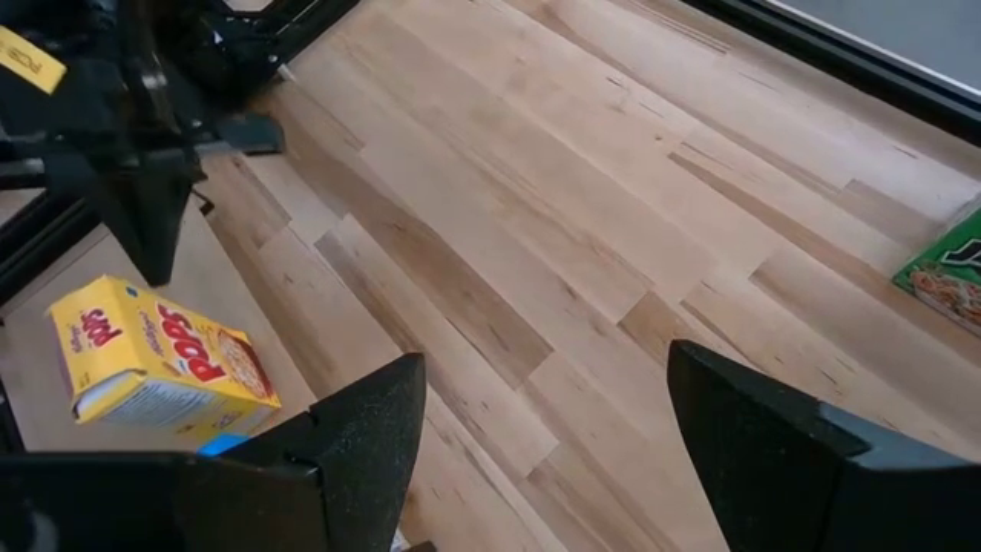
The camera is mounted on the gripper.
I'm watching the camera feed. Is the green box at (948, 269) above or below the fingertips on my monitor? Above
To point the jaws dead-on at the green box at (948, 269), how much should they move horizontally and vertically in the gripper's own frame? Right 25.8 cm, down 4.4 cm
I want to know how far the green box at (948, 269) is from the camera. 29.7 cm
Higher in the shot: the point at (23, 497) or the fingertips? The fingertips
